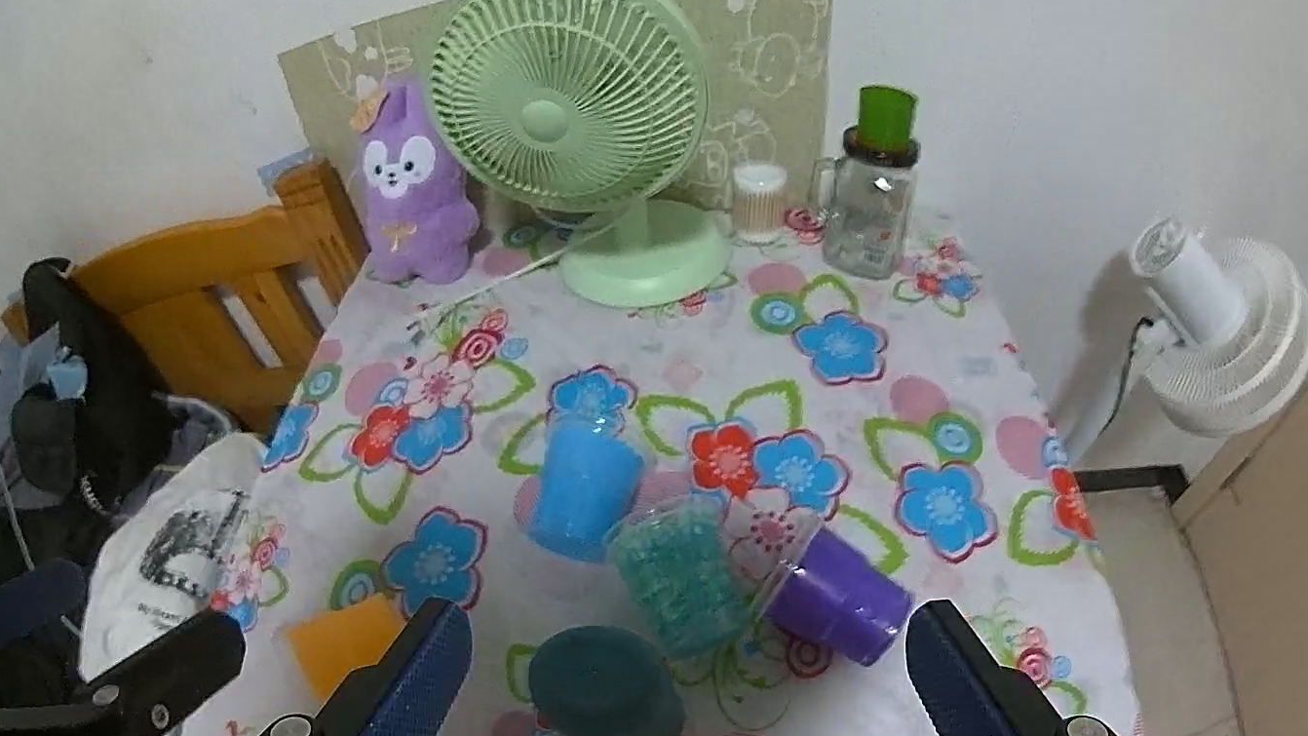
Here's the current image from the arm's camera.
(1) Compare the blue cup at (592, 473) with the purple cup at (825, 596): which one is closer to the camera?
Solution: the purple cup
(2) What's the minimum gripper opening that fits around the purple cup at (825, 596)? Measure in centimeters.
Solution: 5.5 centimeters
